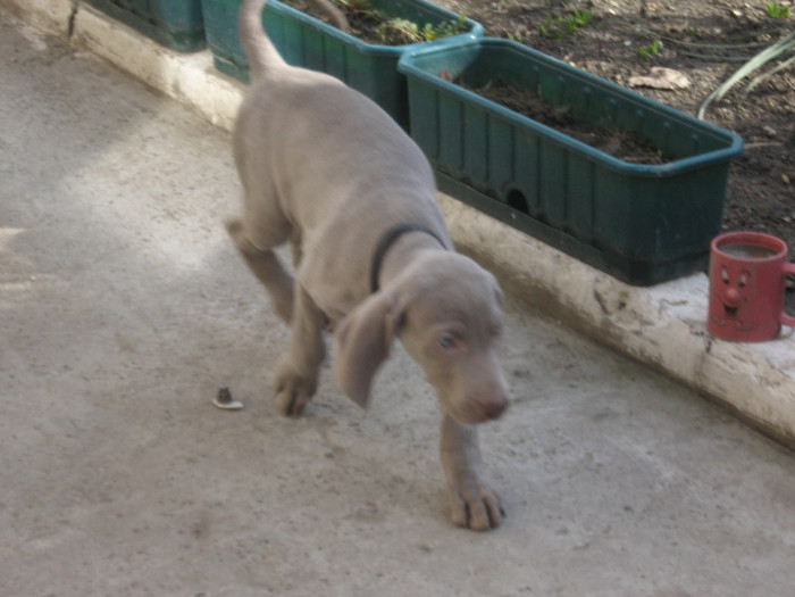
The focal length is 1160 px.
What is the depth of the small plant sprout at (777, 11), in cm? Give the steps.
Edges: (765, 10), (791, 10)
Physical span ≈ 10.9 cm
Apparent span = 791 − 765 = 26 px
Distance from the camera = focal length × physical span / apparent span = 1160 × 10.9 / 26 = 486.3 cm
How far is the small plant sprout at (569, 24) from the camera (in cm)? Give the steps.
Edges: (539, 30), (592, 18)
Physical span ≈ 23.8 cm
Apparent span = √((592 − 539)² + (30 − 18)²) = 54 px
Distance from the camera = focal length × physical span / apparent span = 1160 × 23.8 / 54 = 511.3 cm
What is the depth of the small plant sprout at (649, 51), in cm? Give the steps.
Edges: (639, 56), (663, 44)
Physical span ≈ 11.0 cm
Apparent span = √((663 − 639)² + (56 − 44)²) = 27 px
Distance from the camera = focal length × physical span / apparent span = 1160 × 11.0 / 27 = 472.6 cm
